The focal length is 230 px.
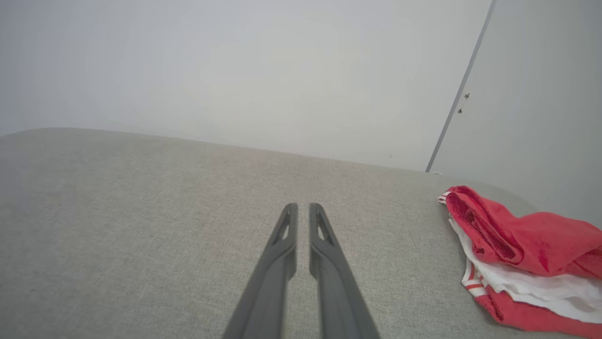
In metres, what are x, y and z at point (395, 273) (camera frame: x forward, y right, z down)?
(0.217, 0.090, 0.097)

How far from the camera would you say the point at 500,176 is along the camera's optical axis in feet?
2.176

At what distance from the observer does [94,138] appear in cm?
45.1

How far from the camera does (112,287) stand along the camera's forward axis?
187mm

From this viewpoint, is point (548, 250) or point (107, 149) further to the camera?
point (107, 149)

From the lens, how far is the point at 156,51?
0.558 metres

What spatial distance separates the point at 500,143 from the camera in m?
0.621

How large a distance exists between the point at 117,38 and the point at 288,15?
42.8cm

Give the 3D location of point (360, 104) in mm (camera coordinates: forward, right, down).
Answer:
(558, 147, -156)

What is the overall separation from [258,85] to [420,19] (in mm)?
374

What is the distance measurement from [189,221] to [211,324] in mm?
114

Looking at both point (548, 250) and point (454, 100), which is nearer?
point (548, 250)

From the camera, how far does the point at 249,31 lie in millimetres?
509

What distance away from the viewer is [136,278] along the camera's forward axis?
194mm

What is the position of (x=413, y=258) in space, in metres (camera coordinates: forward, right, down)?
(0.233, 0.114, 0.090)

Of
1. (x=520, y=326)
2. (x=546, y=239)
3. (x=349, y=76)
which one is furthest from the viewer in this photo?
(x=349, y=76)

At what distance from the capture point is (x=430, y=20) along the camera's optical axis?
46.1cm

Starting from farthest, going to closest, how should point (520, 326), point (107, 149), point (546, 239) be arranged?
point (107, 149)
point (546, 239)
point (520, 326)

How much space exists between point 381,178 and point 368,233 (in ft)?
0.488

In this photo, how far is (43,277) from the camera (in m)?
0.188

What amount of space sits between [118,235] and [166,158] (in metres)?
0.171

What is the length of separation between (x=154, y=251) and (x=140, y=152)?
0.246 meters

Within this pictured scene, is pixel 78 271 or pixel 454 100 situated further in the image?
pixel 454 100
